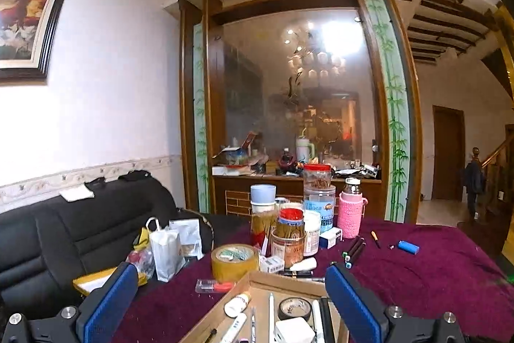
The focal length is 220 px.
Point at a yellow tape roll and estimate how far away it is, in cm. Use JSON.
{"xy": [234, 262], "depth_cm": 44.9}
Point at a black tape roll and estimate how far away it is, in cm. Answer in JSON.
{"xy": [294, 308], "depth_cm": 35.0}
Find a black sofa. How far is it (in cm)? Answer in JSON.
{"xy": [52, 236], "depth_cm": 79.2}
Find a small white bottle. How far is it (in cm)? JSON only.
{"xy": [236, 304], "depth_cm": 34.5}
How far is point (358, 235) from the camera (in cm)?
64.2
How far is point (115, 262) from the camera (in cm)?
104.1
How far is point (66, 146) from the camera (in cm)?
106.3
